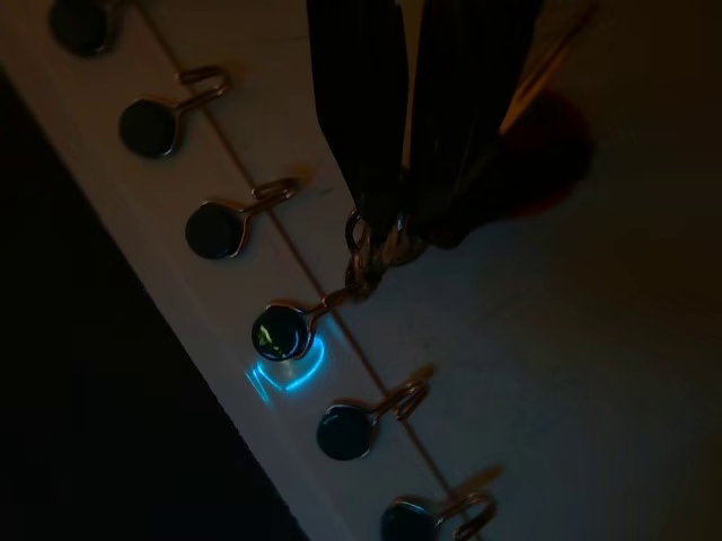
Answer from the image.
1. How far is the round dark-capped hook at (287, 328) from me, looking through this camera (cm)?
16.3 cm
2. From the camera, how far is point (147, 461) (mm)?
184 mm
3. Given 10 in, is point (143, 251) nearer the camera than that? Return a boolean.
true
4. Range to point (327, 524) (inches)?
6.9 in
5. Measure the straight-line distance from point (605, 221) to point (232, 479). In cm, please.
17.0 cm
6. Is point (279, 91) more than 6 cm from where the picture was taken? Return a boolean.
true
